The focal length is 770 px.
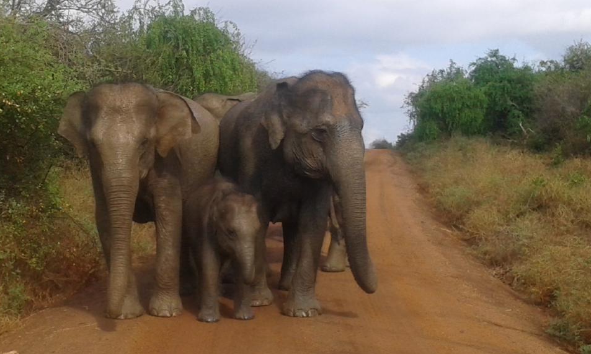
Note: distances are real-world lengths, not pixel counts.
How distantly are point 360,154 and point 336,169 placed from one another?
267 millimetres

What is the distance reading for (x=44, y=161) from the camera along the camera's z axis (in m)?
9.13

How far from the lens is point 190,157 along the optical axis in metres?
8.36

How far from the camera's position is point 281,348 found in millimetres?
6311

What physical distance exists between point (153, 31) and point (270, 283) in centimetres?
1068

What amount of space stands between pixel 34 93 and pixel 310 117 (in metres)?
3.08

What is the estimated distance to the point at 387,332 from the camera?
22.8ft

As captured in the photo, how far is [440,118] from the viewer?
3745cm

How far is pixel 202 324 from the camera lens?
707 cm

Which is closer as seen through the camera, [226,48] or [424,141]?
[226,48]

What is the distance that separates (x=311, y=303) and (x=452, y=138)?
27.3m

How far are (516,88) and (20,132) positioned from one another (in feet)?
92.6

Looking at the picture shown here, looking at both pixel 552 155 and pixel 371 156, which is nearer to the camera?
pixel 552 155

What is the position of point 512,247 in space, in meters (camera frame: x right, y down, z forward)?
(3.05, 1.00, 10.82)

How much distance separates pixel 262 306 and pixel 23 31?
641cm

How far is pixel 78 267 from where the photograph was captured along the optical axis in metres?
8.81

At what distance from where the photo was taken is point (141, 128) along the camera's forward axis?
6.82 metres

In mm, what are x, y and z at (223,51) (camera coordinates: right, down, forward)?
(-1780, -3122, 19034)

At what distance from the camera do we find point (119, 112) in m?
6.79

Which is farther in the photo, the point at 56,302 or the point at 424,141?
the point at 424,141

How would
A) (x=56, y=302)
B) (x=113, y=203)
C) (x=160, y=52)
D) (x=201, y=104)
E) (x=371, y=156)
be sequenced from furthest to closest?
(x=371, y=156) → (x=160, y=52) → (x=201, y=104) → (x=56, y=302) → (x=113, y=203)

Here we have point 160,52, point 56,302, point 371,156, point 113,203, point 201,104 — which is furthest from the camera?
point 371,156

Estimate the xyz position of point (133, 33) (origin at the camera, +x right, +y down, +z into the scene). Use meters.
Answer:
(-4.09, -3.63, 19.34)
